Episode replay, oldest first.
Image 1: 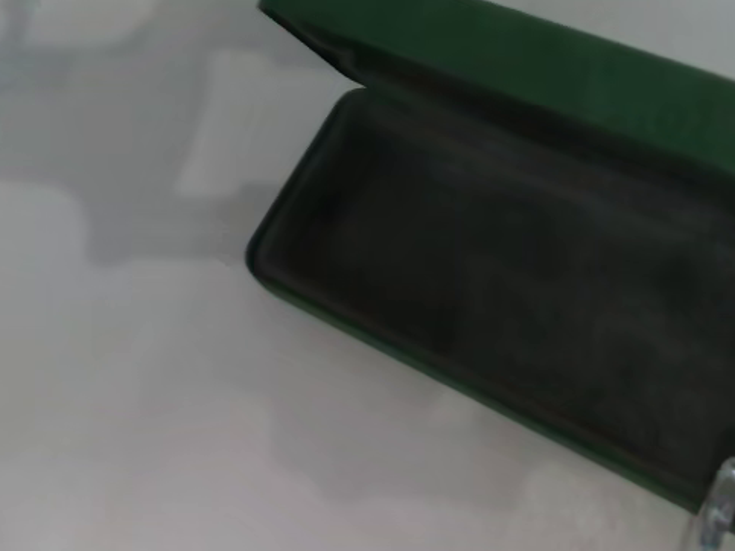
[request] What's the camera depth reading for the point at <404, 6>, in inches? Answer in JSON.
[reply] {"value_in": 7.9}
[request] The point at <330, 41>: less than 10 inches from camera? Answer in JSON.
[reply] {"value": true}
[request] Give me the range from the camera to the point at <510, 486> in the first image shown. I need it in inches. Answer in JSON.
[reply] {"value_in": 9.1}
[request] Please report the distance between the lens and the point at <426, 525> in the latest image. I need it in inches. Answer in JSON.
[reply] {"value_in": 9.2}
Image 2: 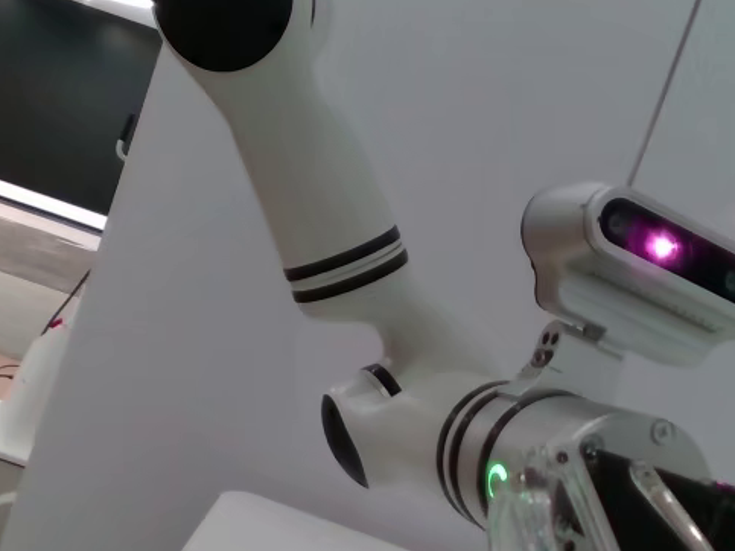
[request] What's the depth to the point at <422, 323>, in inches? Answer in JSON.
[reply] {"value_in": 16.4}
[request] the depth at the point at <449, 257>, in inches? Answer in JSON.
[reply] {"value_in": 26.6}
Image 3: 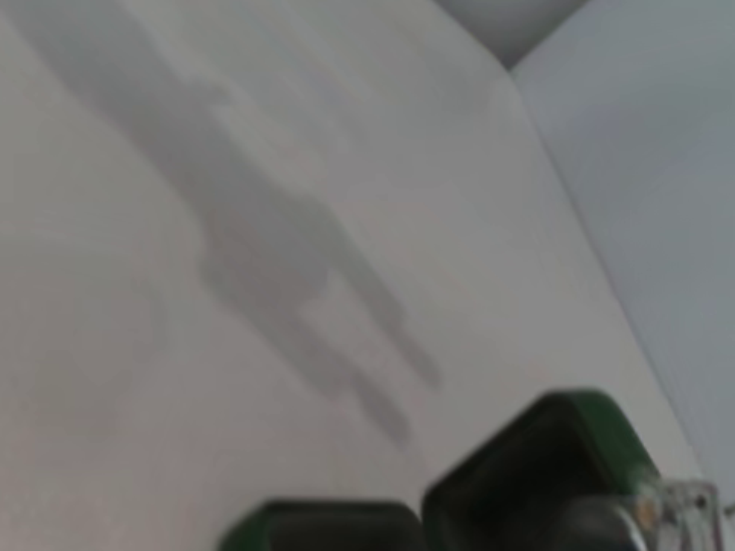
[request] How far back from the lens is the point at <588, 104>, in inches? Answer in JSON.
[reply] {"value_in": 24.7}
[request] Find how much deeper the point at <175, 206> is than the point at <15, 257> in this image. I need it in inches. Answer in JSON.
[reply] {"value_in": 2.4}
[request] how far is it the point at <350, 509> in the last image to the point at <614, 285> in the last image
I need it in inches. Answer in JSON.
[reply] {"value_in": 14.8}
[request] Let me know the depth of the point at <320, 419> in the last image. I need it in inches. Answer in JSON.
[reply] {"value_in": 10.4}
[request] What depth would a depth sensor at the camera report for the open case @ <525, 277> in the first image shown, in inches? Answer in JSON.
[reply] {"value_in": 9.7}
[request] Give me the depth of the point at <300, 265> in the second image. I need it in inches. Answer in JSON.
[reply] {"value_in": 15.9}
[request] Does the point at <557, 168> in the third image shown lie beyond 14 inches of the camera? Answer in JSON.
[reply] {"value": true}
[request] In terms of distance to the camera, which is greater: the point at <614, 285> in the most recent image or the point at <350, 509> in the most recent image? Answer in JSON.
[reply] {"value": "point at <614, 285> in the most recent image"}
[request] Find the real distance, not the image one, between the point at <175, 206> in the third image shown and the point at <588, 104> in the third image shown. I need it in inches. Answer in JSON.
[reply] {"value_in": 16.6}
